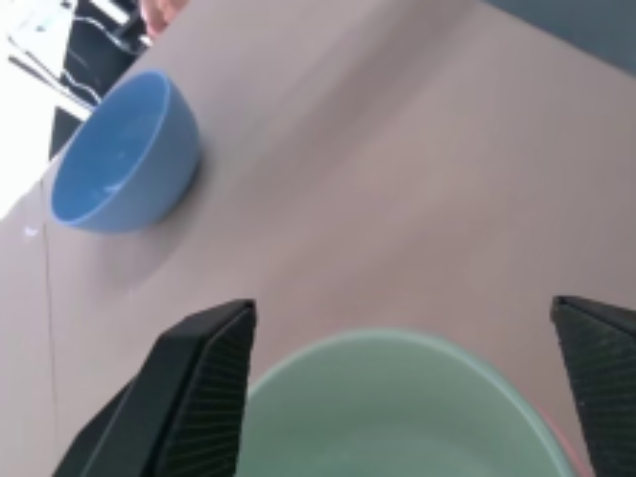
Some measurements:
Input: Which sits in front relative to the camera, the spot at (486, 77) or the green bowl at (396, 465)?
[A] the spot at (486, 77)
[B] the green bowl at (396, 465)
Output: [B] the green bowl at (396, 465)
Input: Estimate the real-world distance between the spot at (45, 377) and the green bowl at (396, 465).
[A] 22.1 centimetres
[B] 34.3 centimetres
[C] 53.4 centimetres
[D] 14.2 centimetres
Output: [B] 34.3 centimetres
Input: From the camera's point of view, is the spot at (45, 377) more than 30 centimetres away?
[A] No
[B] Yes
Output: [B] Yes
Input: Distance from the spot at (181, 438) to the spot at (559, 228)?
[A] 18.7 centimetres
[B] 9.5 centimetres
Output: [A] 18.7 centimetres
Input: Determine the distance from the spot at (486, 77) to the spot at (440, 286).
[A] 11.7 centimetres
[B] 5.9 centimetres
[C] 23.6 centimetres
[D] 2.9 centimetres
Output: [A] 11.7 centimetres
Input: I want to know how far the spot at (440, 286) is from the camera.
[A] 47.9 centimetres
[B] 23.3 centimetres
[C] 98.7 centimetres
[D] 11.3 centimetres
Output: [B] 23.3 centimetres
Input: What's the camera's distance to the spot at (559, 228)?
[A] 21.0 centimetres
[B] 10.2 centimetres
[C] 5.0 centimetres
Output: [A] 21.0 centimetres
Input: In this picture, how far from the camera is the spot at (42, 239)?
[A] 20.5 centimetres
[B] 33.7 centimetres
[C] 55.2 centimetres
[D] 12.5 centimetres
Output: [C] 55.2 centimetres
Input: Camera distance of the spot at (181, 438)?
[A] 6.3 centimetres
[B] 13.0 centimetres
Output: [A] 6.3 centimetres
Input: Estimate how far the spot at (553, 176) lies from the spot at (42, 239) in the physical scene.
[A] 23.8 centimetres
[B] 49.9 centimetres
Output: [B] 49.9 centimetres
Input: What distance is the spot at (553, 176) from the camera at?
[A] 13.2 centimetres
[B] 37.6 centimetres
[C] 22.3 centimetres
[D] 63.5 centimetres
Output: [C] 22.3 centimetres
